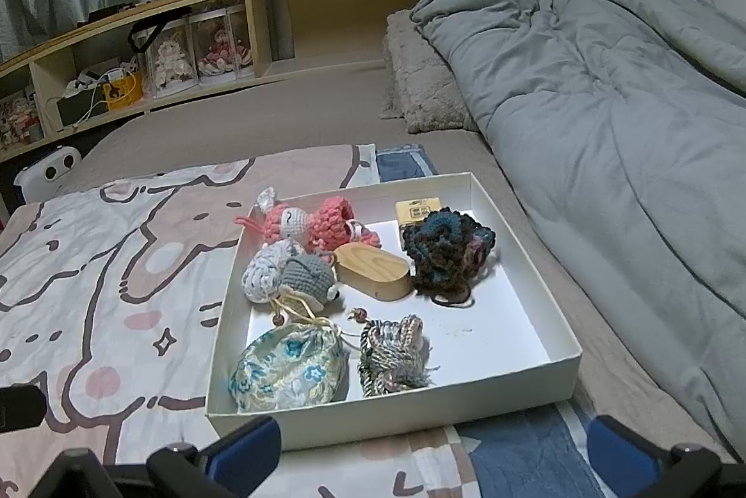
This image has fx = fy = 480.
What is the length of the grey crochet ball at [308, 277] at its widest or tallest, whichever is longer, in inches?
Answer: about 2.2 in
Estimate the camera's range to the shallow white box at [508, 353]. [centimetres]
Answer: about 38.4 cm
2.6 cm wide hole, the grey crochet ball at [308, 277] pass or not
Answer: no
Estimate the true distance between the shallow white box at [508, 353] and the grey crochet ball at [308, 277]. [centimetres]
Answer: about 18.2 cm
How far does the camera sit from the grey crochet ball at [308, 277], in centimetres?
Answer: about 40.2 cm
